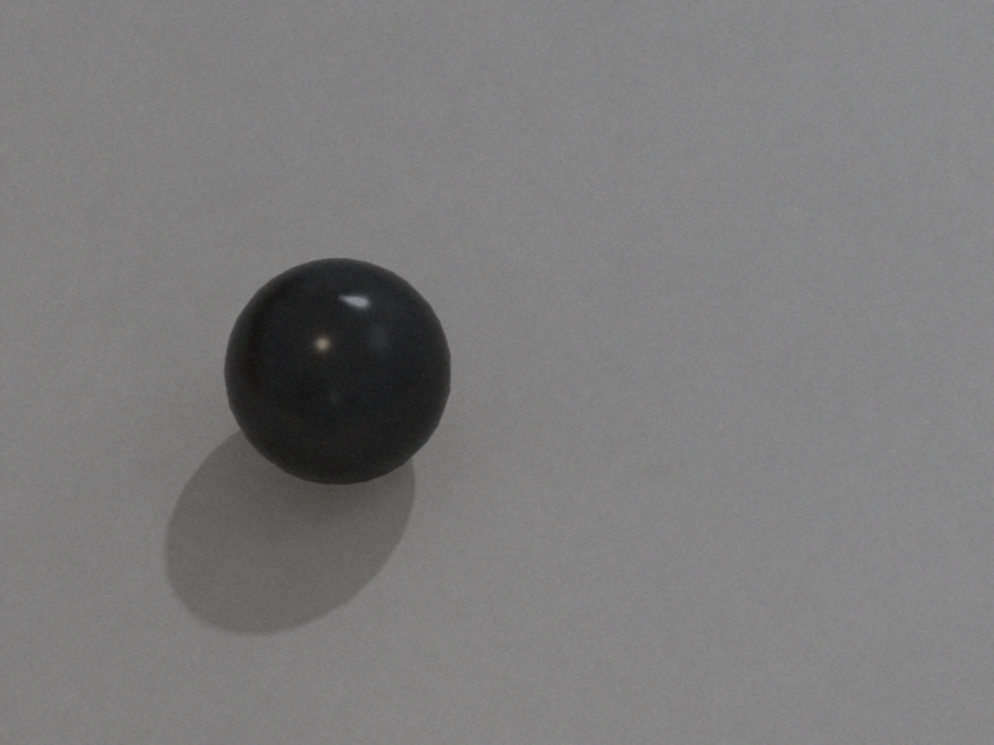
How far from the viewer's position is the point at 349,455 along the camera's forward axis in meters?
0.404

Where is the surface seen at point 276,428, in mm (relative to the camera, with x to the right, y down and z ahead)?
(-37, 9, 403)

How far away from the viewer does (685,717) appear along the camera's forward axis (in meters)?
0.396

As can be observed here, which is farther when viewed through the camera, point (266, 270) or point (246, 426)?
point (266, 270)

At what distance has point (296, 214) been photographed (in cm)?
46.9

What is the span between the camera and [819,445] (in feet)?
1.419

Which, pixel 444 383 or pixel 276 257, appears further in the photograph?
pixel 276 257

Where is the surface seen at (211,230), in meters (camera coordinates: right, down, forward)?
(-0.056, -0.028, 0.466)

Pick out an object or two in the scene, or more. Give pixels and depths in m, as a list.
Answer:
- ball (338, 371): 0.397 m

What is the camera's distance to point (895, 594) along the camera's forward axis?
1.351ft

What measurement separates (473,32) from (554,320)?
0.270ft

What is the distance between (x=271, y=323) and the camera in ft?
1.319

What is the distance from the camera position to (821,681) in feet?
1.314

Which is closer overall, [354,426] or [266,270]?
[354,426]

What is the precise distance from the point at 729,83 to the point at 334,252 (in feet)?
0.306

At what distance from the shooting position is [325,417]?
39.9 centimetres

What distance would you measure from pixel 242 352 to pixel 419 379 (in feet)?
0.101

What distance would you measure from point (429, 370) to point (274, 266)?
6.6 centimetres
